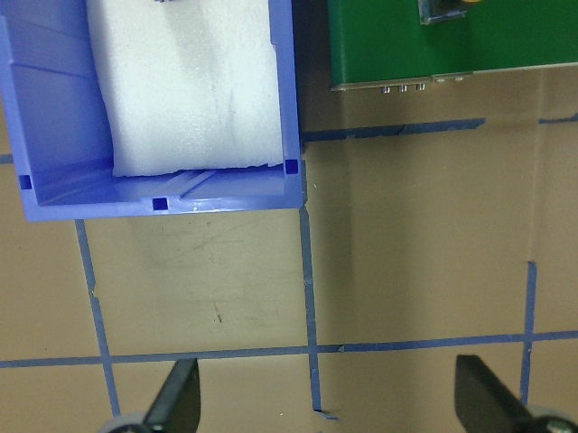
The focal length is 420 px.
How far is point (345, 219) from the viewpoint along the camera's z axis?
17.35 inches

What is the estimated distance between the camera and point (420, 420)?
0.497 m

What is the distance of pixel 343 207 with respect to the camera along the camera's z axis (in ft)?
1.436

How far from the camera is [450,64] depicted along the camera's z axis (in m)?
0.333

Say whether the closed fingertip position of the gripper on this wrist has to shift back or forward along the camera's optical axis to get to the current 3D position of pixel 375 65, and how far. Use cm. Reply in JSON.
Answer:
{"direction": "forward", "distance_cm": 17.3}

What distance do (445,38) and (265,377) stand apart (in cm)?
39.5

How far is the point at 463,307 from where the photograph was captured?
46.1 centimetres

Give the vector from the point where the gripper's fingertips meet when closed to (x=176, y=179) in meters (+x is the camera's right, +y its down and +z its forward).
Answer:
(-0.112, -0.091, 0.203)

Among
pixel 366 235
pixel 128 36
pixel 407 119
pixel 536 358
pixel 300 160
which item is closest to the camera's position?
pixel 300 160

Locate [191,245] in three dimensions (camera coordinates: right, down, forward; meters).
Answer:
(-0.107, 0.030, 0.453)

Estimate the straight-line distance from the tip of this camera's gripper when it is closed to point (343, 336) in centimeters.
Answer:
32.5

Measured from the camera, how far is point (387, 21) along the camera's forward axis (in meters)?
0.326

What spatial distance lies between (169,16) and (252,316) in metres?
0.312

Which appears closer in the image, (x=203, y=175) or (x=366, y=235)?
(x=203, y=175)

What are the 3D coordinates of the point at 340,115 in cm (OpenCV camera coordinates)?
(4.9, -10.2, 41.4)

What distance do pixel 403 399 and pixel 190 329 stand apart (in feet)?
0.856

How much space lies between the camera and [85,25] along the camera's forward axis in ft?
1.210

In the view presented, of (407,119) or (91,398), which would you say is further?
(91,398)

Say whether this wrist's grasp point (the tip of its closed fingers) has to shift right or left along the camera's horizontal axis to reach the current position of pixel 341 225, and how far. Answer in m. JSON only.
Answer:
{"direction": "right", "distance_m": 0.041}

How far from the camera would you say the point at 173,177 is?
1.250ft

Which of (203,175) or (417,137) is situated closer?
(203,175)

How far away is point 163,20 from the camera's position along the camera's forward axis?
0.368 meters

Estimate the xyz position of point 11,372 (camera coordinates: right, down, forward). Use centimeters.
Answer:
(-33.4, 18.4, 49.6)

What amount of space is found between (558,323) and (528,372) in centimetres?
6.6

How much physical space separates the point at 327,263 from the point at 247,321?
11.3 cm

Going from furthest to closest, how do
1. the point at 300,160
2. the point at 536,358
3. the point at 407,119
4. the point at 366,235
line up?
the point at 536,358
the point at 366,235
the point at 407,119
the point at 300,160

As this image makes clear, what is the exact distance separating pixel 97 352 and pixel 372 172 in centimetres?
37.4
